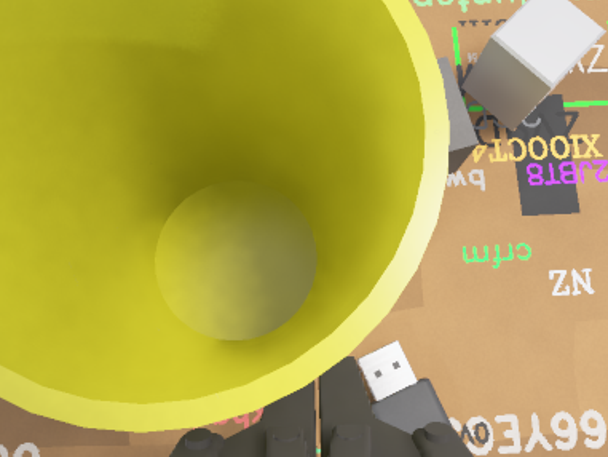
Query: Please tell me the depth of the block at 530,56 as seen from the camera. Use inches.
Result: 6.3 inches
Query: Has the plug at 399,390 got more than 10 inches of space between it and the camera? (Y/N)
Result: N
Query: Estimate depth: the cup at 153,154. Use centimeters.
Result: 15.0 centimeters
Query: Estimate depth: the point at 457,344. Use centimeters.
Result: 17.6 centimeters
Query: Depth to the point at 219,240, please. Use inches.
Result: 7.0 inches
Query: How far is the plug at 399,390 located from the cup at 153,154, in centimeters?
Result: 8.7 centimeters
